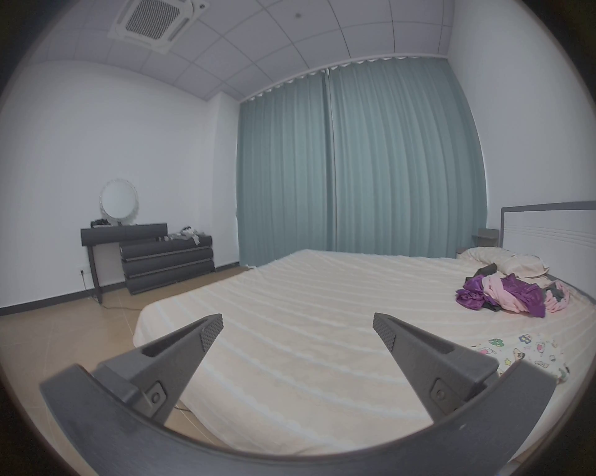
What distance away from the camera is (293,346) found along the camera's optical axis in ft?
1.154

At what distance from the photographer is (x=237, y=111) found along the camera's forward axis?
224.8cm

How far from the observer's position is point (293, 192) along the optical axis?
6.535ft

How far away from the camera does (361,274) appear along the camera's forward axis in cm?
87.4

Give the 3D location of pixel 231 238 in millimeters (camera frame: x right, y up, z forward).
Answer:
(-1026, -8, 2414)

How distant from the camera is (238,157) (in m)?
2.363

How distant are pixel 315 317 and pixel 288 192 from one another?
1764 mm

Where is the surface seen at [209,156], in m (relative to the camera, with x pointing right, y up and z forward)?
(-1.303, 1.206, 2.051)

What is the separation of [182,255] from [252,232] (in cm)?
102.4

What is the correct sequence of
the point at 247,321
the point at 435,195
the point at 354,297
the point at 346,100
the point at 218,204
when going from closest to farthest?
the point at 247,321, the point at 354,297, the point at 435,195, the point at 346,100, the point at 218,204

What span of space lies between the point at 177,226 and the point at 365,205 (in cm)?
246.9

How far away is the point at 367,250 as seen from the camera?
1.679 meters

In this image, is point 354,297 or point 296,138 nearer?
point 354,297

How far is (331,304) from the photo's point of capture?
0.561 m

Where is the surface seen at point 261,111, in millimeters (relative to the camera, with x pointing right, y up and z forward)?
(-569, 2020, 2114)

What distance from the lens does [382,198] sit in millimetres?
1558

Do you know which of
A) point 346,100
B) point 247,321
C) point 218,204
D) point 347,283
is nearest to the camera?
point 247,321

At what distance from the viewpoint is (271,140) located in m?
2.076

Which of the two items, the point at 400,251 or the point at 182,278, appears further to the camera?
the point at 182,278

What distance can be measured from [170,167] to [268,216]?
1.603 m

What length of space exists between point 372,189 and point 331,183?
46.8cm

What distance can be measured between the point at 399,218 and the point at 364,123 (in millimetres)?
1149

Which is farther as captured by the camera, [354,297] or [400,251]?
[400,251]
